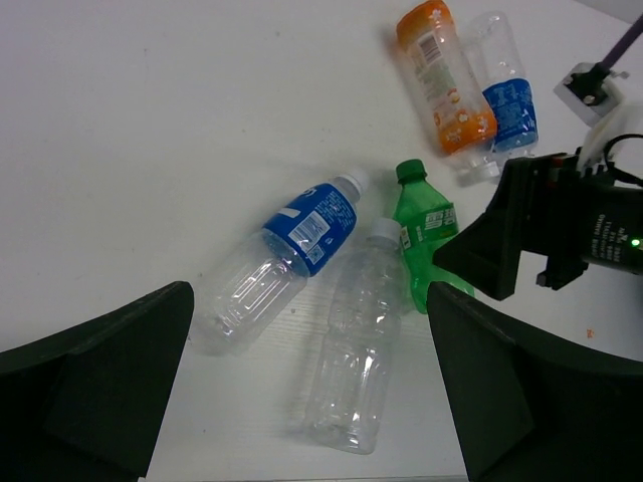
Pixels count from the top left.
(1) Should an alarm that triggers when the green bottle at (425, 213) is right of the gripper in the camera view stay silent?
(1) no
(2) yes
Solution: 1
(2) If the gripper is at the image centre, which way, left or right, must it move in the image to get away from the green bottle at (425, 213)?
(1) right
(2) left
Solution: 2
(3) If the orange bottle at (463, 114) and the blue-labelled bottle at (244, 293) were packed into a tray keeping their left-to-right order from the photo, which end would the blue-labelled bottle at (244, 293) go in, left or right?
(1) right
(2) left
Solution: 2
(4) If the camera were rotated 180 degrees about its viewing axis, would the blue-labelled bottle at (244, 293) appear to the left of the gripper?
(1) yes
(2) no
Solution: 2
